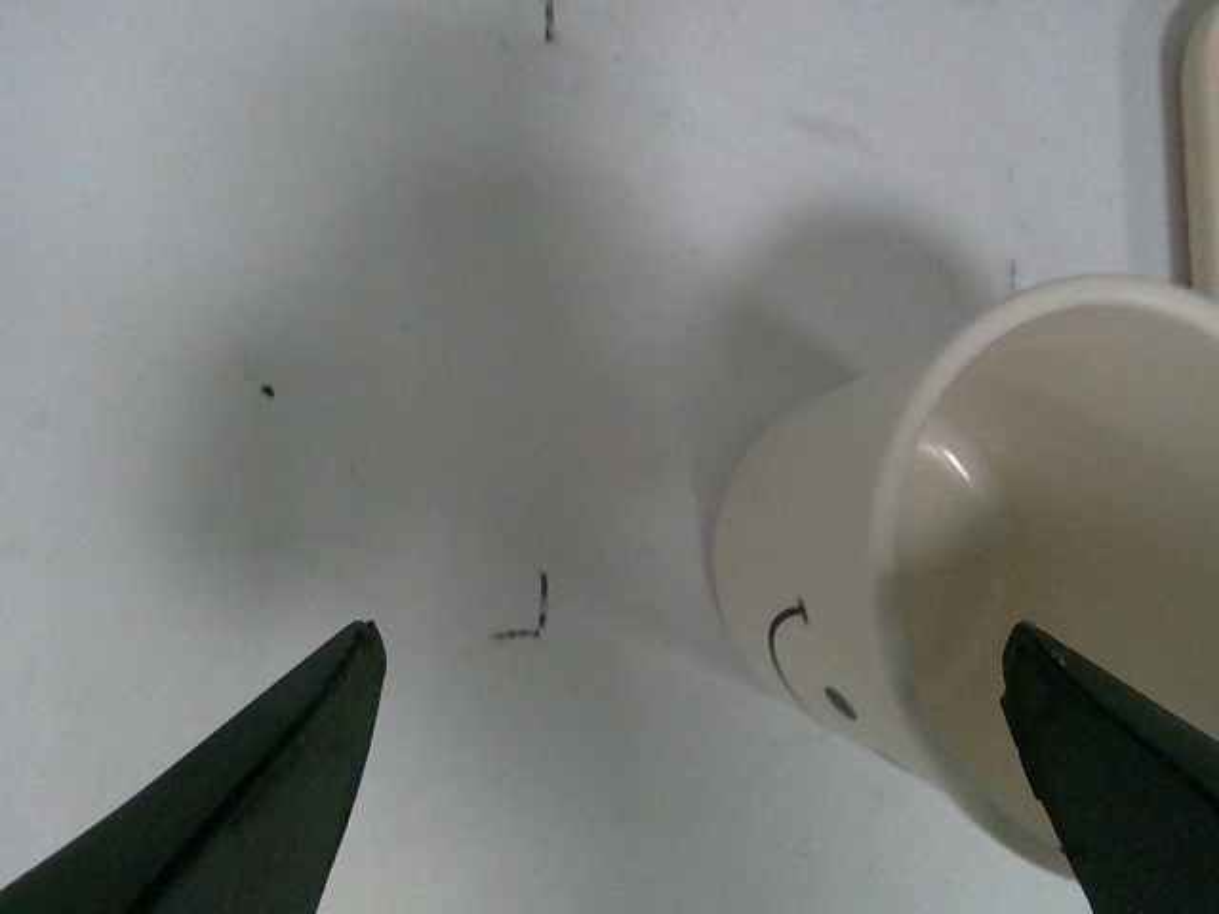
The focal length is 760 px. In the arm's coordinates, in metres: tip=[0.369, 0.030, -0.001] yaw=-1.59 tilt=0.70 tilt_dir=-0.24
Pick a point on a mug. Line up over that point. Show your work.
Mug: pixel (953, 553)
Going straight down, the gripper lands at: (574, 608)
Error right in the image ≈ 0.104 m
Error up in the image ≈ 0.016 m
Image right, in the arm's axes = (cos(yaw), sin(yaw)) = (cos(-1.59), sin(-1.59)) = (-0.019, -1.000)
Image up, in the arm's axes = (-sin(yaw), cos(yaw)) = (1.000, -0.019)
Move = error right × image right + error up × image up = 0.104 × (-0.019, -1.000) + 0.016 × (1.000, -0.019) = (0.014, -0.104) m
Target = tip + move = (0.369, 0.030) + (0.014, -0.104) = (0.383, -0.074) m
Length of the move = √(0.014² + (-0.104)²) = 0.105 m
Already lined up (within 0.02 m)? 0.105 ≥ 0.02, so no
